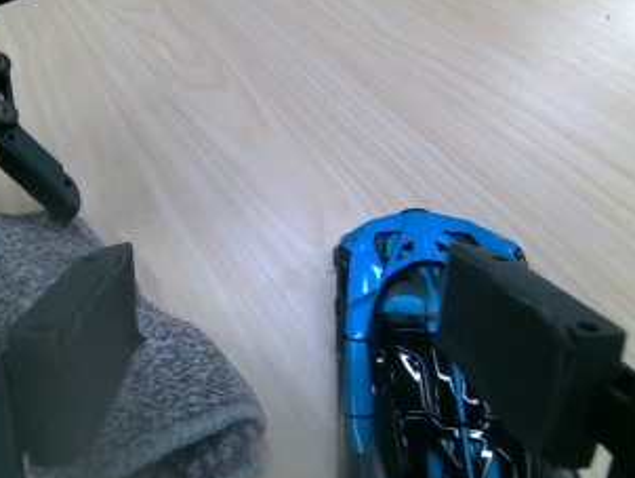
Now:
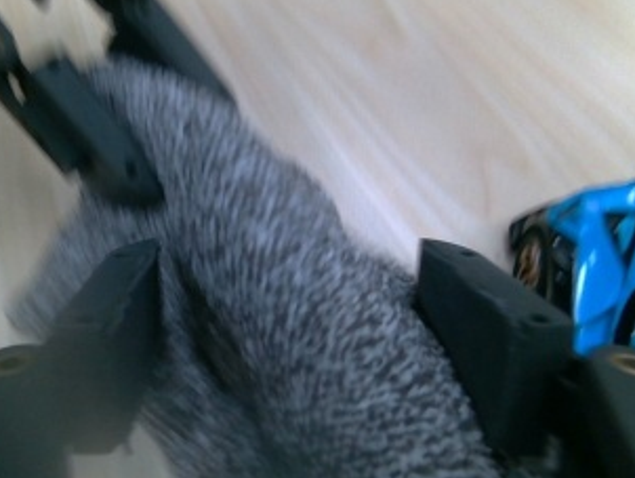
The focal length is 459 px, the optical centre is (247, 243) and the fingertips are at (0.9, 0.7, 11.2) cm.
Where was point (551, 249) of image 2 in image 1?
[345, 259]
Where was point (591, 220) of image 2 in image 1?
[367, 239]
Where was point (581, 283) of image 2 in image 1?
[354, 278]
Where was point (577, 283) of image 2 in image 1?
[349, 279]
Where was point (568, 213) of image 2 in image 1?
[353, 236]
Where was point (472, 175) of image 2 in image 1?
[312, 220]
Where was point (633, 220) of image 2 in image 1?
[396, 235]
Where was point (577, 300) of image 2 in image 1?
[351, 288]
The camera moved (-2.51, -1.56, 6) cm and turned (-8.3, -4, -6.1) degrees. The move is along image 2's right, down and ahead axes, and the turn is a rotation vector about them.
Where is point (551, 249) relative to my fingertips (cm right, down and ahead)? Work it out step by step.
Same point in image 1: (345, 259)
Lens distortion: small
With the camera's turn undone = (345, 259) rotated by (8.3, 4, 6.1) degrees = (381, 204)
Disparity in x = 381 - 551 = -170 px
Pixels from centre = 381 - 247 = 134 px
Depth = (focal length × move right - pixels from centre × move ahead) / disparity = (459 × (-2.51) - 134 × 6) / (-170) = (-1152.09 - 804) / (-170) = -1956.09 / (-170) = 11.5 cm
Right of the camera = (x - centre x) × depth / focal length = (551 - 247) × 11.5 / 459 = 7.6 cm
Down from the camera = (y - centre y) × depth / focal length = (249 - 243) × 11.5 / 459 = 0.2 cm
From the fingertips = (right, down, depth) - fingertips = (7.6, 0.2, 11.5) - (0.9, 0.7, 11.2) = (6.7, -0.5, 0.3) cm
If I closed now, would that point be between the fingertips? no
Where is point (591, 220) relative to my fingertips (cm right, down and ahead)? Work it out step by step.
Same point in image 1: (367, 239)
Lens distortion: small
With the camera's turn undone = (367, 239) rotated by (8.3, 4, 6.1) degrees = (407, 186)
Disparity in x = 407 - 591 = -184 px
Pixels from centre = 407 - 247 = 160 px
Depth = (focal length × move right - pixels from centre × move ahead) / disparity = (459 × (-2.51) - 160 × 6) / (-184) = (-1152.09 - 960) / (-184) = -2112.09 / (-184) = 11.5 cm
Right of the camera = (x - centre x) × depth / focal length = (591 - 247) × 11.5 / 459 = 8.6 cm
Down from the camera = (y - centre y) × depth / focal length = (220 - 243) × 11.5 / 459 = -0.6 cm
From the fingertips = (right, down, depth) - fingertips = (8.6, -0.6, 11.5) - (0.9, 0.7, 11.2) = (7.7, -1.3, 0.3) cm
If I closed now, would that point be between the fingertips? no
